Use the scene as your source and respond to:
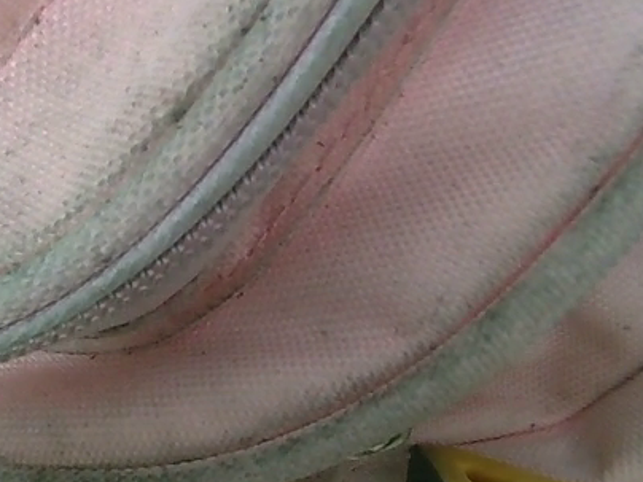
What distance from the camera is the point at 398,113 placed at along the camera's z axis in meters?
0.066

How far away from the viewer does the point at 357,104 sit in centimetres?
6.3

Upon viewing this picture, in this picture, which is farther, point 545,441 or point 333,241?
point 545,441

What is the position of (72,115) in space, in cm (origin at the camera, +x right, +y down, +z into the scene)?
(-2.5, -1.3, 6.2)

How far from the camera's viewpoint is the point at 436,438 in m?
0.087

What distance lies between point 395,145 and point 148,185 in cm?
2.6

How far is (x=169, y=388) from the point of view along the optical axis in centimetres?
6.9

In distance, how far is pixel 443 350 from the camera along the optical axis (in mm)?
69

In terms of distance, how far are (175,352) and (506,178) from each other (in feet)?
0.132

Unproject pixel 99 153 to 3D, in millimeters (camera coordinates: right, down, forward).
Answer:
(-22, -9, 61)

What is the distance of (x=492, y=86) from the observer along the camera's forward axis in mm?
63

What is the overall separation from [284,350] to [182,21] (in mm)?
36

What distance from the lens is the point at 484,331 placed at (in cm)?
6.7

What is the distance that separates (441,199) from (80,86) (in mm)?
38

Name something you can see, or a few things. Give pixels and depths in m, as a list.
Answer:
- student bag [300, 239]: 0.069 m

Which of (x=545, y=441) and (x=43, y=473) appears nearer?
(x=43, y=473)

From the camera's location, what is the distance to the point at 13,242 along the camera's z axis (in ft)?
0.204
